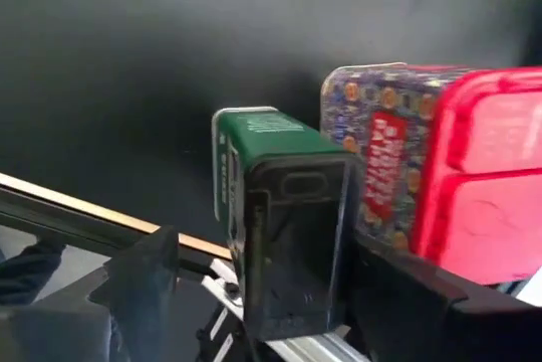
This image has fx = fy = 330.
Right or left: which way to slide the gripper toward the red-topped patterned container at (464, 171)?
Right.
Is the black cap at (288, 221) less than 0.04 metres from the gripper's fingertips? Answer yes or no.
Yes.
